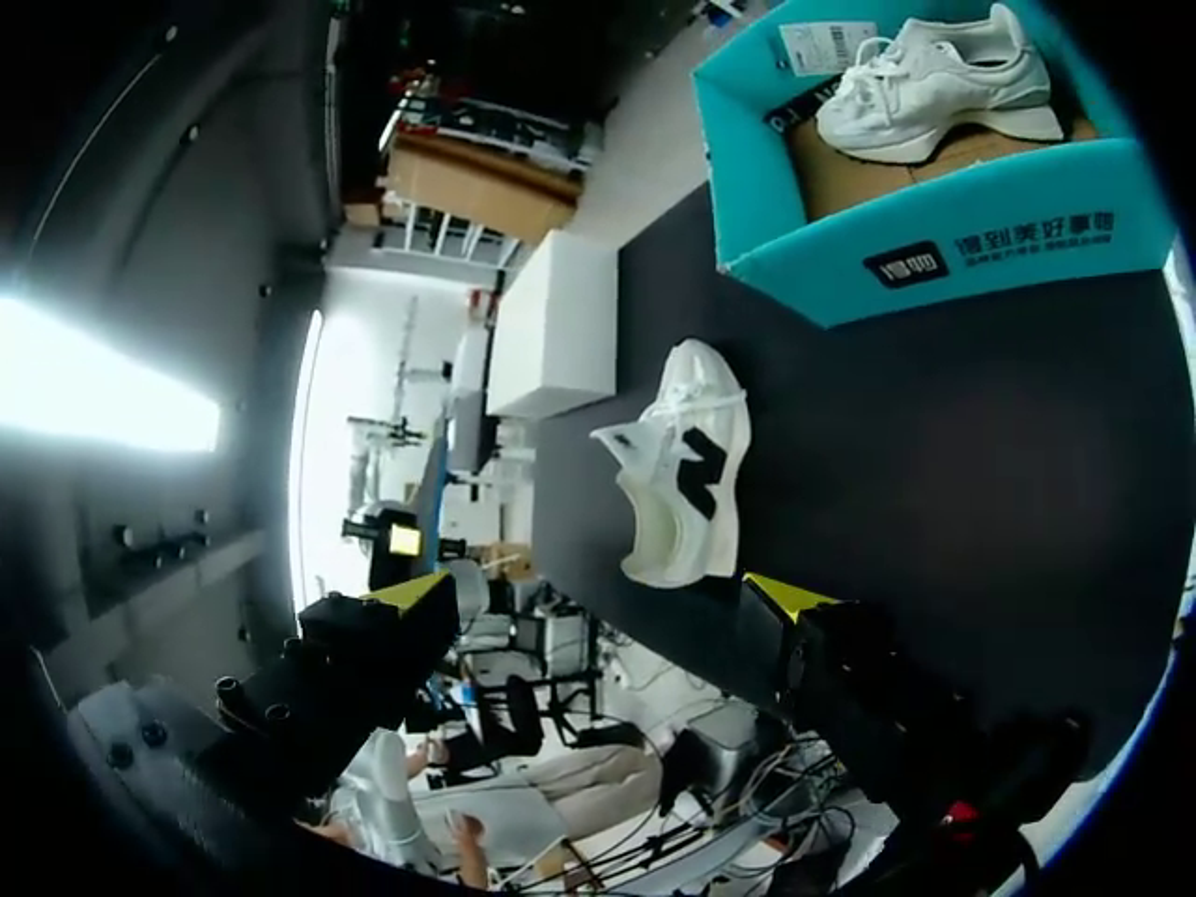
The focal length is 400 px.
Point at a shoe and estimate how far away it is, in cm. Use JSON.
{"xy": [679, 456], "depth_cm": 40.6}
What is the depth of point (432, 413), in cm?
420.2
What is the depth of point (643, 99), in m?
2.151
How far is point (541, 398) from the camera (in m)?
0.725
